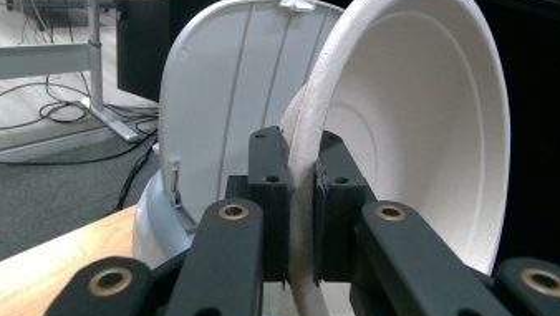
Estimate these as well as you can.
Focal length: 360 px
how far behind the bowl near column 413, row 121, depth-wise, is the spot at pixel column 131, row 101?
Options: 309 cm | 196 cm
196 cm
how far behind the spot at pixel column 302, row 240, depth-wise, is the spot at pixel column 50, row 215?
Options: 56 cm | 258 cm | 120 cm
120 cm
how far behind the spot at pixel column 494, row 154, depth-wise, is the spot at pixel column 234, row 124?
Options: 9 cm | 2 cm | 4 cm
4 cm
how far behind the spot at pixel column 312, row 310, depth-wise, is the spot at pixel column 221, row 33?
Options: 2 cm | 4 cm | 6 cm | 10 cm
10 cm
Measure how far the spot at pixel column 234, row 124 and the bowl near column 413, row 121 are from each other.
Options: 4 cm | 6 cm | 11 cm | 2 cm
11 cm
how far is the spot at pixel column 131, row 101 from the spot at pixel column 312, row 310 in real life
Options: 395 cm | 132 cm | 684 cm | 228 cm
228 cm
